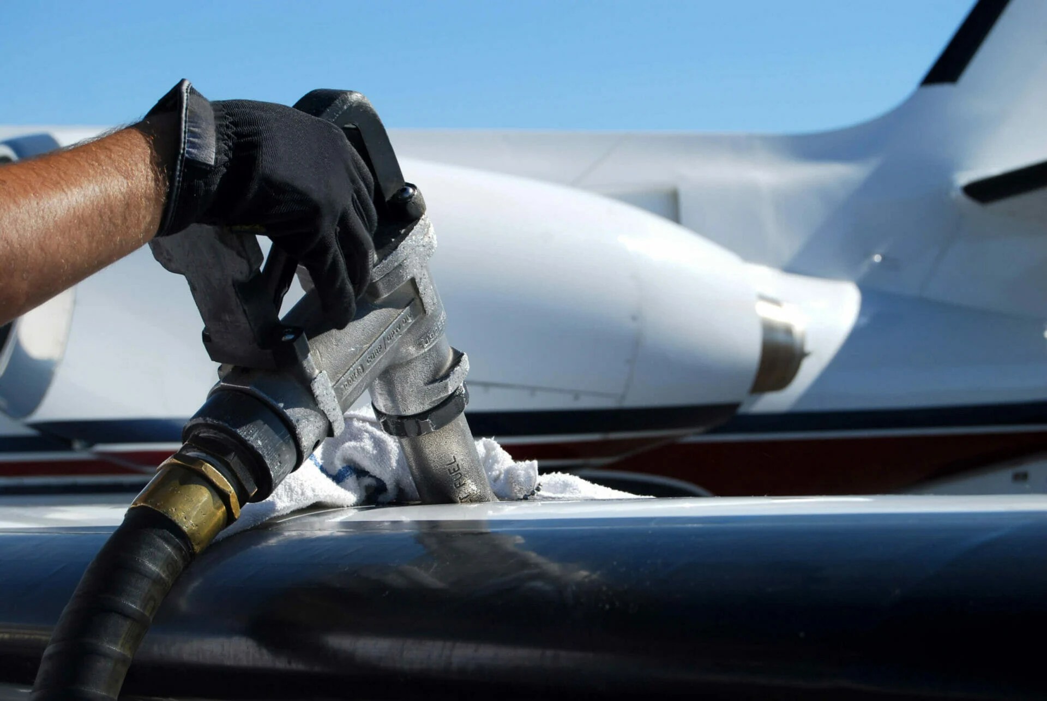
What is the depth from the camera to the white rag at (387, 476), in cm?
192.4
